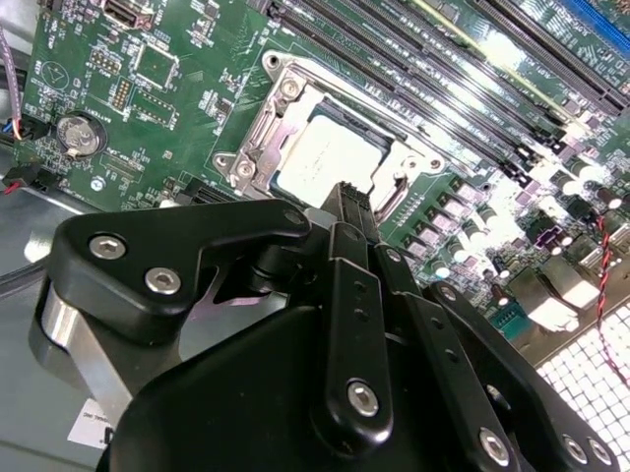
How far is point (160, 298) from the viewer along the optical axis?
0.069m

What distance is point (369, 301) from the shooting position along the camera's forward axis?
0.091m

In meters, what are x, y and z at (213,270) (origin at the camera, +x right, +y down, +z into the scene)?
(-0.025, 0.009, 0.097)

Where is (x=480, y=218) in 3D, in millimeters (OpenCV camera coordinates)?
(92, -8, 215)

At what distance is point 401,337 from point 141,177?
0.169 meters

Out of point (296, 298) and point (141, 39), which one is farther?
point (141, 39)

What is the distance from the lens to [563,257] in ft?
0.729

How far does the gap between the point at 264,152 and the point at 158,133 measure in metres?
0.055

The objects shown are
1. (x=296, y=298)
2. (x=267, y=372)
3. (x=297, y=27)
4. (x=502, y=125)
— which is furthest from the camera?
(x=502, y=125)

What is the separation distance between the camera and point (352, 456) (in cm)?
6.1

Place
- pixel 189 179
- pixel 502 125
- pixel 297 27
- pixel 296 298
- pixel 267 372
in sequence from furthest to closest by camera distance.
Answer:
pixel 189 179 → pixel 502 125 → pixel 297 27 → pixel 296 298 → pixel 267 372

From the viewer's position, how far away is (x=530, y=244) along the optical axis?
22.5 centimetres

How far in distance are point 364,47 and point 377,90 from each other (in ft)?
0.065

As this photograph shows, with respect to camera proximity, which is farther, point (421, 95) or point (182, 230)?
point (421, 95)

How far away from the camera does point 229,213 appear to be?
102 mm

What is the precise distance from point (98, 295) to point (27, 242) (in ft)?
0.503

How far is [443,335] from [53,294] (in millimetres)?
82

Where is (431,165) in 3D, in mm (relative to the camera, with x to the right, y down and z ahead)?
(60, -35, 200)

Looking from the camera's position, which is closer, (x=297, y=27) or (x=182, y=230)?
(x=182, y=230)

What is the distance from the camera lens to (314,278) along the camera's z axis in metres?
0.108

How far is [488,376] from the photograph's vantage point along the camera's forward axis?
0.100m

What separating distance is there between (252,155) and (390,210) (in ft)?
0.252

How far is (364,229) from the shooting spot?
14.0cm
